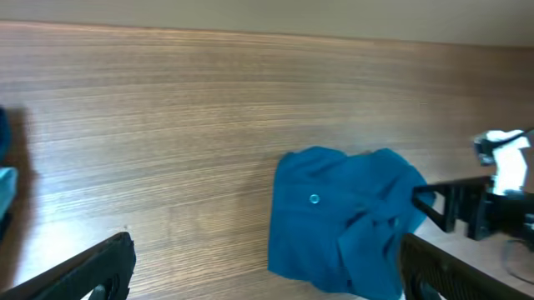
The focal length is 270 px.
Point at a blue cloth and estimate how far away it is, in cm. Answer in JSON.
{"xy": [344, 216], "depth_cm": 36.4}
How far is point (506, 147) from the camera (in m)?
0.32
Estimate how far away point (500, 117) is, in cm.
60.1
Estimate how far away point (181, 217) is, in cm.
36.5
